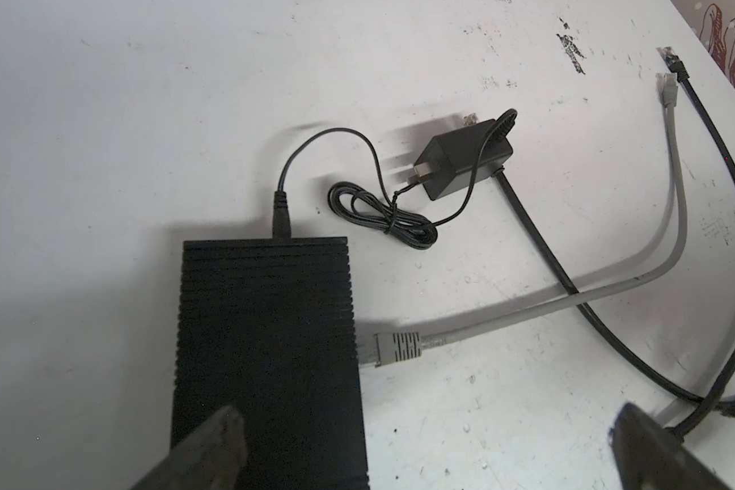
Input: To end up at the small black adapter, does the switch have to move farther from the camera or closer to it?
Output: farther
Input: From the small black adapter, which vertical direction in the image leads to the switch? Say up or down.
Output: down
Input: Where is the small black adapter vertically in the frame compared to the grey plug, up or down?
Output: up
